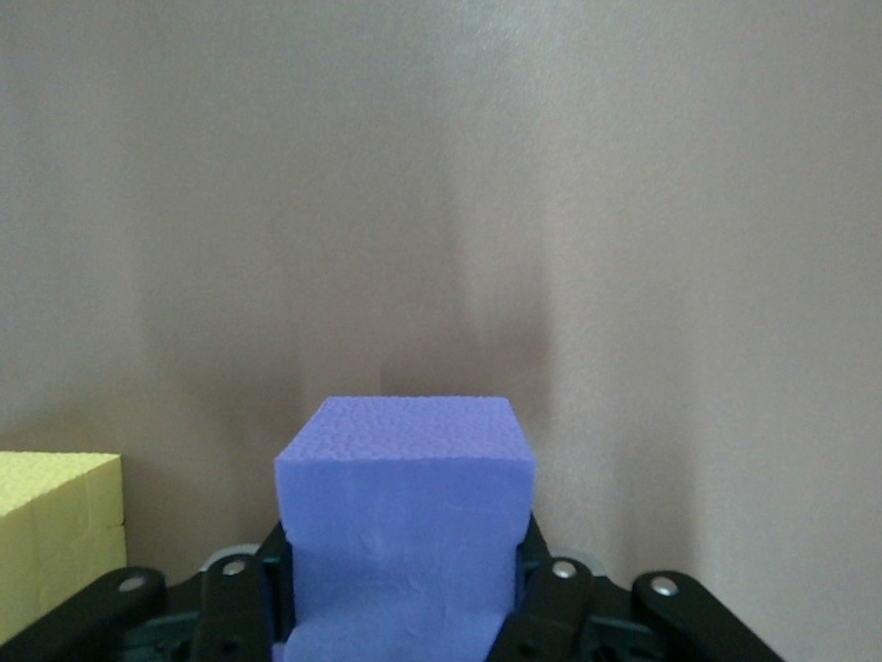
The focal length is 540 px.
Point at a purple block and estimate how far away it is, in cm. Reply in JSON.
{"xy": [405, 493], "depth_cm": 12.3}
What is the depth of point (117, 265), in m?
0.190
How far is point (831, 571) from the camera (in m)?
0.194
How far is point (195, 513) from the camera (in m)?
0.199
